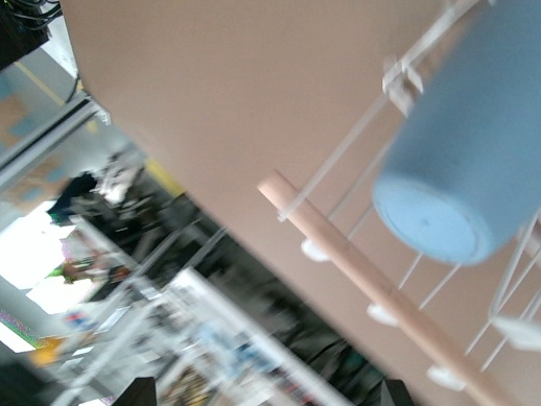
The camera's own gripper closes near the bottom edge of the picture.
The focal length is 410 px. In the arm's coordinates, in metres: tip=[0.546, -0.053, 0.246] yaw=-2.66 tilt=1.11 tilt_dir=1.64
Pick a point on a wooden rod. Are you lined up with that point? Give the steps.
Wooden rod: pixel (396, 315)
Where the gripper would land, going straight down: (512, 80)
Offset right in the image ≈ 0.021 m, after correcting for the viewing angle (in raw pixels, the point is left of the landing spot)
Offset up in the image ≈ -0.027 m
Image right, in the arm's axes = (cos(yaw), sin(yaw)) = (cos(-2.66), sin(-2.66)) = (-0.886, -0.463)
Image up, in the arm's axes = (-sin(yaw), cos(yaw)) = (0.463, -0.886)
Move = offset right × image right + offset up × image up = 0.021 × (-0.886, -0.463) + (-0.027) × (0.463, -0.886) = (-0.031, 0.014) m
New position = tip + move = (0.546, -0.053) + (-0.031, 0.014) = (0.515, -0.039) m
Distance to move = √((-0.031)² + 0.014²) = 0.034 m
Lined up (within 0.02 m)? 0.034 ≥ 0.02, so no
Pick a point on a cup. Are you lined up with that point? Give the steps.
Cup: pixel (499, 127)
Where the gripper would land, going straight down: (512, 80)
Offset right in the image ≈ 0.018 m, after correcting for the viewing angle (in raw pixels, the point is left of the landing spot)
Offset up in the image ≈ 0.075 m, after correcting for the viewing angle (in raw pixels, the point is below the landing spot)
Image right, in the arm's axes = (cos(yaw), sin(yaw)) = (cos(-2.66), sin(-2.66)) = (-0.886, -0.463)
Image up, in the arm's axes = (-sin(yaw), cos(yaw)) = (0.463, -0.886)
Move = offset right × image right + offset up × image up = 0.018 × (-0.886, -0.463) + 0.075 × (0.463, -0.886) = (0.019, -0.075) m
New position = tip + move = (0.546, -0.053) + (0.019, -0.075) = (0.565, -0.128) m
Distance to move = √(0.019² + (-0.075)²) = 0.077 m
Lined up (within 0.02 m)? 0.077 ≥ 0.02, so no
